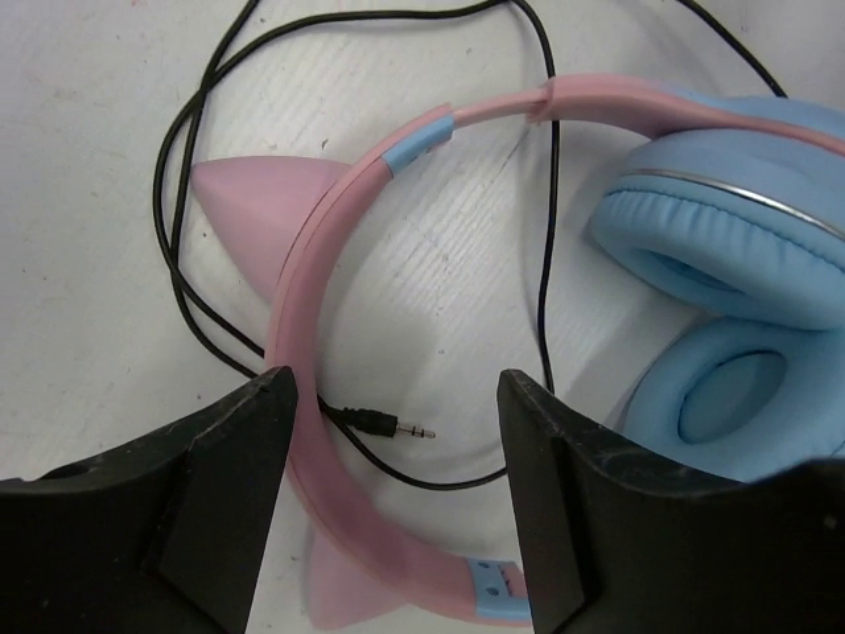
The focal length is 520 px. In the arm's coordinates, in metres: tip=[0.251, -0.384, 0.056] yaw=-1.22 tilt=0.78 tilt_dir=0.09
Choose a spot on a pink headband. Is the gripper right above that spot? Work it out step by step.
Pink headband: at (317, 251)
Spot straight below the gripper: (373, 355)
Error right in the image ≈ -0.020 m
Error up in the image ≈ 0.036 m
Image right, in the arm's axes = (cos(yaw), sin(yaw)) = (cos(-1.22), sin(-1.22)) = (0.344, -0.939)
Image up, in the arm's axes = (-sin(yaw), cos(yaw)) = (0.939, 0.344)
Move = error right × image right + error up × image up = -0.020 × (0.344, -0.939) + 0.036 × (0.939, 0.344) = (0.027, 0.031) m
Target = tip + move = (0.251, -0.384) + (0.027, 0.031) = (0.278, -0.353) m
Distance to move = √(0.027² + 0.031²) = 0.041 m
Lined up (within 0.02 m)? 0.041 ≥ 0.02, so no
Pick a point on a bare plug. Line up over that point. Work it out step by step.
Bare plug: at (396, 427)
Spot straight below the gripper: (373, 355)
Error right in the image ≈ 0.009 m
Error up in the image ≈ -0.028 m
Image right, in the arm's axes = (cos(yaw), sin(yaw)) = (cos(-1.22), sin(-1.22)) = (0.344, -0.939)
Image up, in the arm's axes = (-sin(yaw), cos(yaw)) = (0.939, 0.344)
Move = error right × image right + error up × image up = 0.009 × (0.344, -0.939) + (-0.028) × (0.939, 0.344) = (-0.023, -0.018) m
Target = tip + move = (0.251, -0.384) + (-0.023, -0.018) = (0.228, -0.402) m
Distance to move = √((-0.023)² + (-0.018)²) = 0.029 m
Lined up before moving (within 0.02 m)? 0.029 ≥ 0.02, so no
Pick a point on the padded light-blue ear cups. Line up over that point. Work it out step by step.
Padded light-blue ear cups: at (740, 251)
Spot straight below the gripper: (373, 355)
Error right in the image ≈ 0.090 m
Error up in the image ≈ 0.036 m
Image right, in the arm's axes = (cos(yaw), sin(yaw)) = (cos(-1.22), sin(-1.22)) = (0.344, -0.939)
Image up, in the arm's axes = (-sin(yaw), cos(yaw)) = (0.939, 0.344)
Move = error right × image right + error up × image up = 0.090 × (0.344, -0.939) + 0.036 × (0.939, 0.344) = (0.065, -0.072) m
Target = tip + move = (0.251, -0.384) + (0.065, -0.072) = (0.316, -0.456) m
Distance to move = √(0.065² + (-0.072)²) = 0.097 m
Lined up before moving (within 0.02 m)? 0.097 ≥ 0.02, so no
